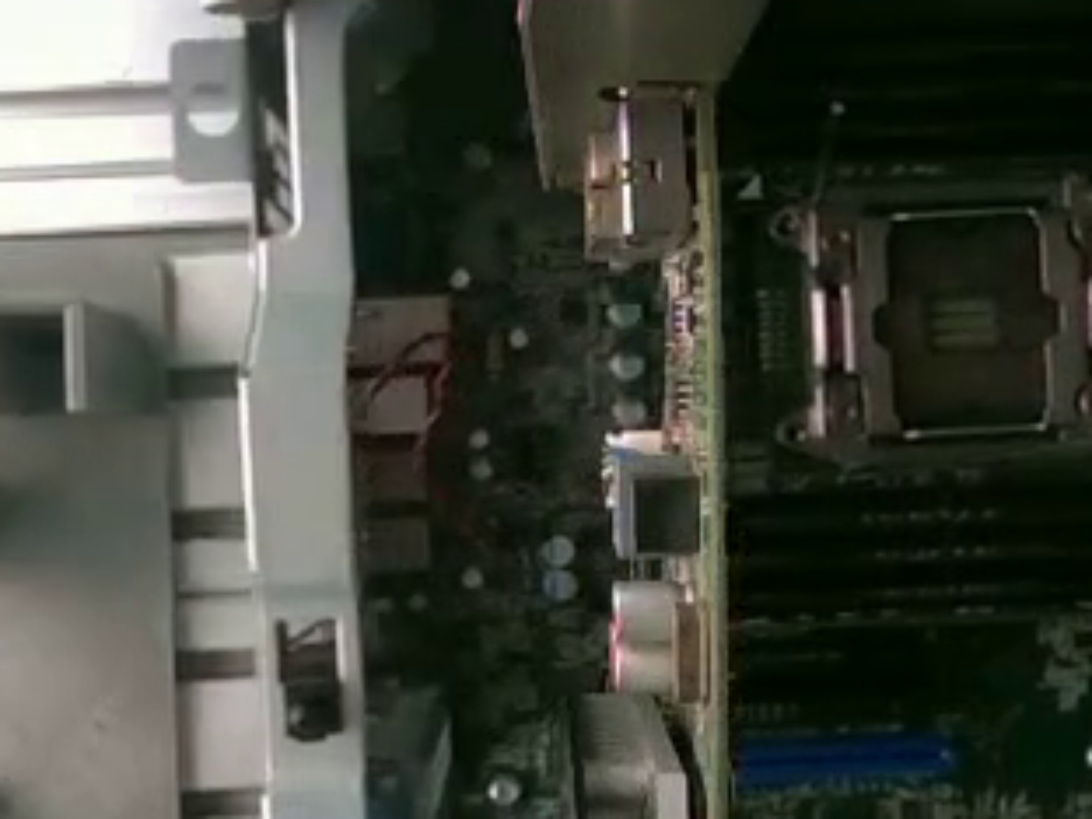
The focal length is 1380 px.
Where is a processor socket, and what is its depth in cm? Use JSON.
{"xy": [957, 299], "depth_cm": 37.2}
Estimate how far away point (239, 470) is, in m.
0.390
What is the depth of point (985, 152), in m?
0.372
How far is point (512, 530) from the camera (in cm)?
37.2
